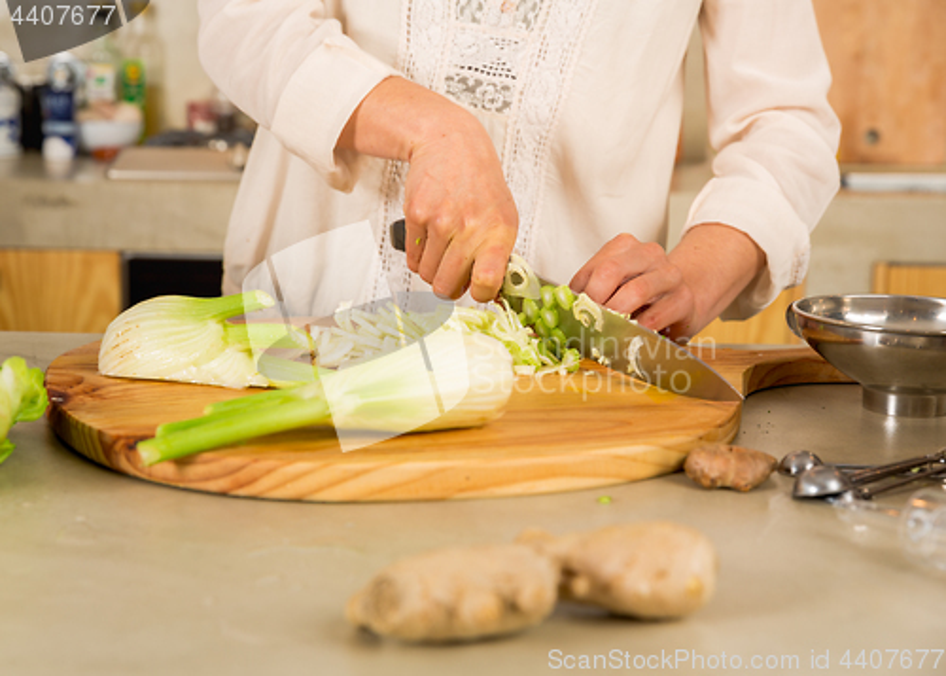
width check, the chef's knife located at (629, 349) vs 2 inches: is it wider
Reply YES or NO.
NO.

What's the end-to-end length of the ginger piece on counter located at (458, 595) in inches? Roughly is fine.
Roughly 4 inches.

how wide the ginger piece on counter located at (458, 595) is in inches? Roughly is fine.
Roughly 2 inches.

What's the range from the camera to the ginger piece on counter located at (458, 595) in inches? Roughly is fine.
Roughly 29 inches.

